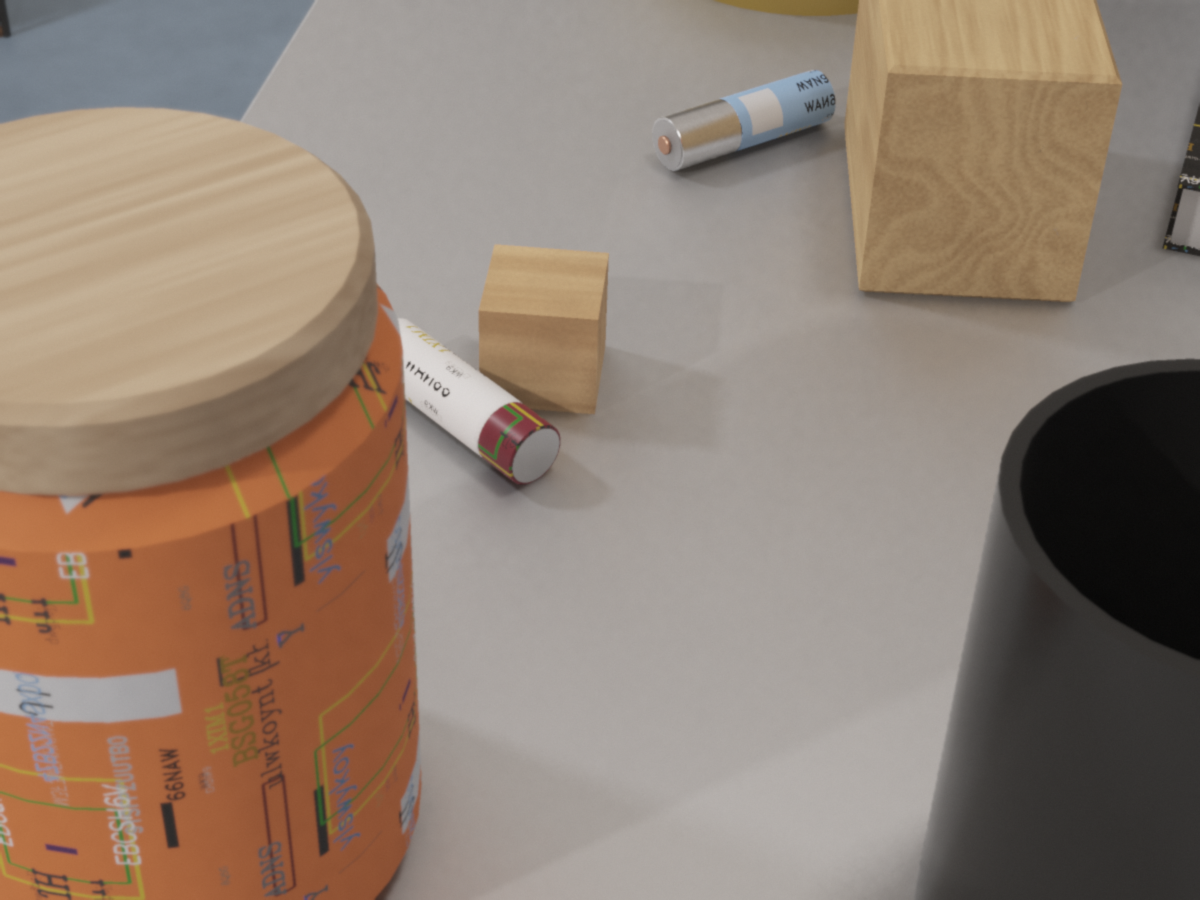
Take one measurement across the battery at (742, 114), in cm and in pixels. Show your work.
Actual size ~ 1.4 cm
Edge pixels: (736, 94), (752, 145)
Apparent size = sqrt((752 - 736)**2 + (145 - 94)**2) = 53 px
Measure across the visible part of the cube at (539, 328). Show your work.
Actual size ~ 2.7 cm
Edge pixels: (479, 324), (605, 333)
Apparent size = sqrt((605 - 479)**2 + (333 - 324)**2) = 126 px
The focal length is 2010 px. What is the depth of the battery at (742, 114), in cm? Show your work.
Distance = focal length * actual size / apparent size = 2010 * 1.4 / 53 = 53.1 cm
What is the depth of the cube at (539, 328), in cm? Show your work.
Distance = focal length * actual size / apparent size = 2010 * 2.7 / 126 = 43.1 cm
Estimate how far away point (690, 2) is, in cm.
59.5
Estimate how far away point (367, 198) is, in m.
0.507
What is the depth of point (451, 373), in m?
0.428
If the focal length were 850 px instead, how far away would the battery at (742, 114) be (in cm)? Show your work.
Distance = focal length * actual size / apparent size = 850 * 1.4 / 53 = 22.5 cm
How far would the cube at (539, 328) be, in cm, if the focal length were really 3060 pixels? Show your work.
Distance = focal length * actual size / apparent size = 3060 * 2.7 / 126 = 65.6 cm
